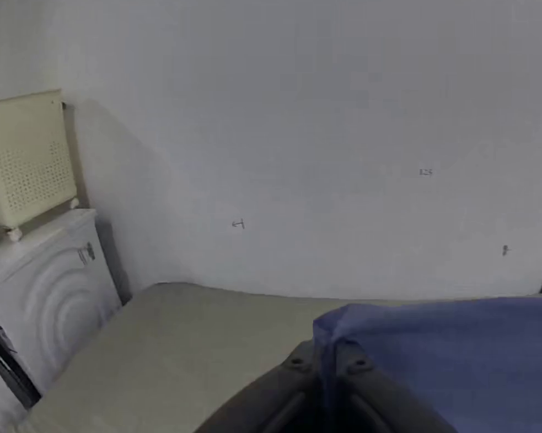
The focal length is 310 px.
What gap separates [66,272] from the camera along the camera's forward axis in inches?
39.35

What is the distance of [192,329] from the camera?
0.984m

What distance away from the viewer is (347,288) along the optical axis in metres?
1.104

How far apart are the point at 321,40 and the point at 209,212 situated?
699mm

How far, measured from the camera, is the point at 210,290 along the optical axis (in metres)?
1.202

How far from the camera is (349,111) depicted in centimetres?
89.2

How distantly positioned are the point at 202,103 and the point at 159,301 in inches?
28.82

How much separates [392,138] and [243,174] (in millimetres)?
499

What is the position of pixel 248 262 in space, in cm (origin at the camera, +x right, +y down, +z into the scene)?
(-8.5, 17.2, 117.3)

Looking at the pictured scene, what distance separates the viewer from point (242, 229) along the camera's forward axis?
113.0 centimetres

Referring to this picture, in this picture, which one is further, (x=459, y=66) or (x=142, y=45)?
(x=142, y=45)

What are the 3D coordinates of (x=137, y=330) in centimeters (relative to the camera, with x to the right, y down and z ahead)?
(-47.0, 38.3, 97.9)

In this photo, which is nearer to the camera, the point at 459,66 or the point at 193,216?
the point at 459,66

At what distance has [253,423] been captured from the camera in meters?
0.066

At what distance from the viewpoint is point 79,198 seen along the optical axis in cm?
130.7

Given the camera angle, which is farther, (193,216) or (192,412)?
(193,216)

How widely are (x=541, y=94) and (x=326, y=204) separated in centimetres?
82.6

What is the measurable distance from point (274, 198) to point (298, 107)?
1.017ft

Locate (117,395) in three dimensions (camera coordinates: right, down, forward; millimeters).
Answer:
(-445, 483, 718)

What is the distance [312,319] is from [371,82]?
2.569 feet

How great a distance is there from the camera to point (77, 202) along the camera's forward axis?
120.0 centimetres

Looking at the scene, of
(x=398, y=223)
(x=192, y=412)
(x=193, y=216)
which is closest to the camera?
(x=192, y=412)

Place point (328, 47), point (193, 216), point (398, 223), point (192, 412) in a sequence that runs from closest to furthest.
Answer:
point (192, 412) < point (328, 47) < point (398, 223) < point (193, 216)
